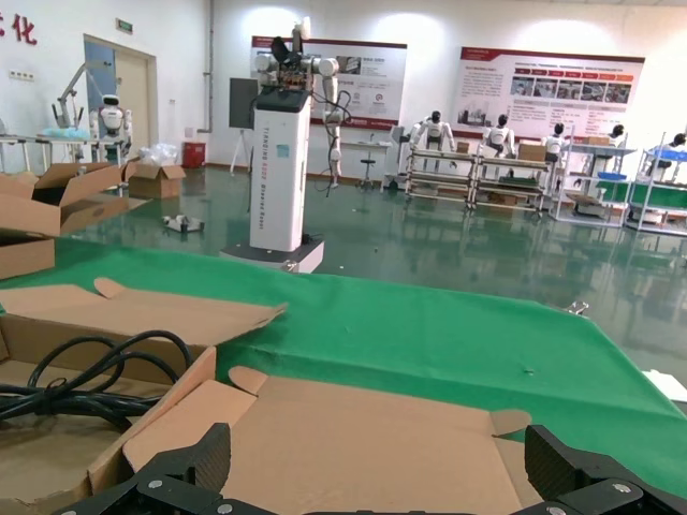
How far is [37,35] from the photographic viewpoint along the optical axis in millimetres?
4503

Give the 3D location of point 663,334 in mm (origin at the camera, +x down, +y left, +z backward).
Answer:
(498, -2136, -2791)

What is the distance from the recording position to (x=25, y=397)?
345 millimetres

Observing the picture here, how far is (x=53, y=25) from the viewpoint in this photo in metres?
4.65

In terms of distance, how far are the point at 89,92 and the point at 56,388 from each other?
6.13 m

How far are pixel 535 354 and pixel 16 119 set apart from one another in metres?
5.61

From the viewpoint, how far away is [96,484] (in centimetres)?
25.6

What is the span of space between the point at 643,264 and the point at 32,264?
16.793 ft

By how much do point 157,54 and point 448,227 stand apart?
486.6 centimetres

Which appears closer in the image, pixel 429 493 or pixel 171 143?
pixel 429 493

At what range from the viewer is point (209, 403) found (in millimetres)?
368

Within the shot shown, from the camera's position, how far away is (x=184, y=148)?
22.289ft

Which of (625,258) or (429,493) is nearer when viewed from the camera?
(429,493)

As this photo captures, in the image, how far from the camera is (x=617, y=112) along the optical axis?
613.8 centimetres

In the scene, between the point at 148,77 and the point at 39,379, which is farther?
the point at 148,77

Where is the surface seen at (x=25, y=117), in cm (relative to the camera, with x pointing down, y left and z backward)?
(-154.5, 346.9, -449.8)

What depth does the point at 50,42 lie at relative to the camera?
15.290ft

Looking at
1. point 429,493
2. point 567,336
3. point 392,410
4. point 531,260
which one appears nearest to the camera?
point 429,493

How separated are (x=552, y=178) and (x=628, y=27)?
7.549ft

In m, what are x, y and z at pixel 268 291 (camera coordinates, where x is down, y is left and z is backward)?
(0.052, 0.128, -0.704)

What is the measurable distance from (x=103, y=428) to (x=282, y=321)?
0.27 meters

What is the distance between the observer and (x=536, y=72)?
6.21 meters

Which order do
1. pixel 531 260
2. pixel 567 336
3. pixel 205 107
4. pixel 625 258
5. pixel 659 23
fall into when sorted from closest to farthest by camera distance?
pixel 567 336, pixel 531 260, pixel 625 258, pixel 659 23, pixel 205 107
